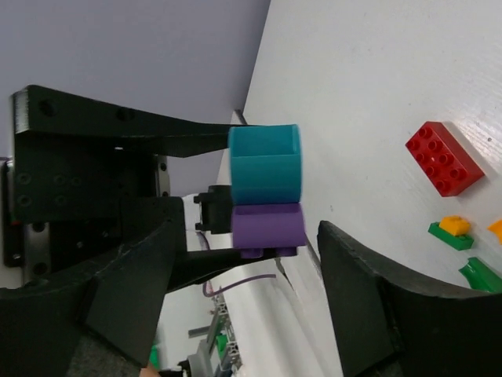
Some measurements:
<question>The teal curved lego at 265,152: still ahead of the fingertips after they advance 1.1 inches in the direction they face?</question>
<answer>no</answer>
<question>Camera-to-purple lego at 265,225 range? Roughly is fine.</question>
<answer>5 inches</answer>
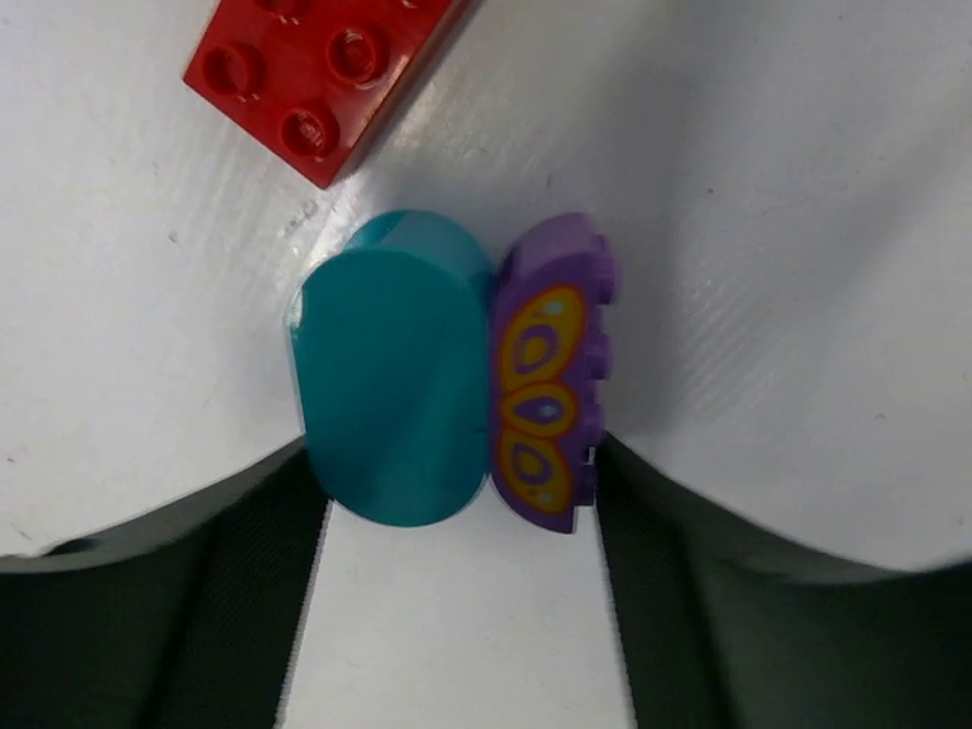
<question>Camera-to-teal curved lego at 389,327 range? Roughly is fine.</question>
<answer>4 inches</answer>
